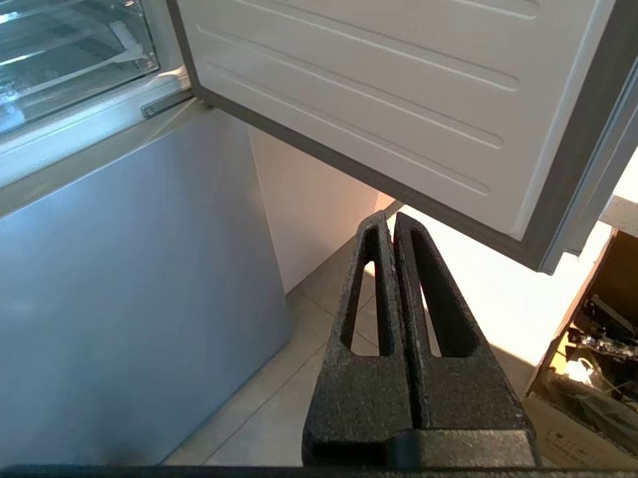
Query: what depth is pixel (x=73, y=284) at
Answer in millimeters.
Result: about 623 mm
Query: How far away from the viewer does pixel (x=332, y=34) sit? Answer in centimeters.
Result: about 39.4 cm
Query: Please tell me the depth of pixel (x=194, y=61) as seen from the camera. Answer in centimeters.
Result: about 59.6 cm
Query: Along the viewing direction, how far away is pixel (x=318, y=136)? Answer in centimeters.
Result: about 49.0 cm
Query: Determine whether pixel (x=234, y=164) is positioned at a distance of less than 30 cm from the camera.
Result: no
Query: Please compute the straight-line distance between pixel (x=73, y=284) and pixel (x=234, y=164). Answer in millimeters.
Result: about 297 mm
